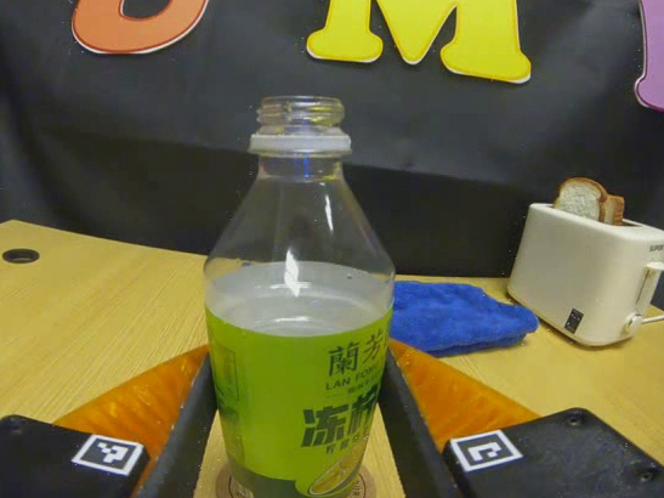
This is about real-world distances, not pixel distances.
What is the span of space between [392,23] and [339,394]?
1.686 ft

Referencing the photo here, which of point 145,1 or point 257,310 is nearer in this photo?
point 257,310

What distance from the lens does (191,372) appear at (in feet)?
0.40

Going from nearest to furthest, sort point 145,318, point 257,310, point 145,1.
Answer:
point 257,310 < point 145,318 < point 145,1

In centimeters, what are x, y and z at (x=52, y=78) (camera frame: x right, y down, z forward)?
(-45.0, -29.6, 44.7)

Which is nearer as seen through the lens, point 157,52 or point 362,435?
point 362,435

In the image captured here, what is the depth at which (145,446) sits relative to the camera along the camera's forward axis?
0.08 meters

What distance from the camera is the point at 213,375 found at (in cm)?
12.0

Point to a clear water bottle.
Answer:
(299, 327)

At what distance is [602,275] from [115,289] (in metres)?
0.52

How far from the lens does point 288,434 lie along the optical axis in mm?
106

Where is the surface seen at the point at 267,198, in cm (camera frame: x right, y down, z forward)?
(-1.8, -1.5, 10.4)

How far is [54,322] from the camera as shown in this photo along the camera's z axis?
0.28 m

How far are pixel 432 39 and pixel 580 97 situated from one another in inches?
9.81

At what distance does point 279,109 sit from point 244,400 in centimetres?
9.6

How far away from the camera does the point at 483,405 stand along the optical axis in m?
0.10

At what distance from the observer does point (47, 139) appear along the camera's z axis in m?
0.47

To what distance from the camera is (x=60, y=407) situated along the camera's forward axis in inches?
7.56
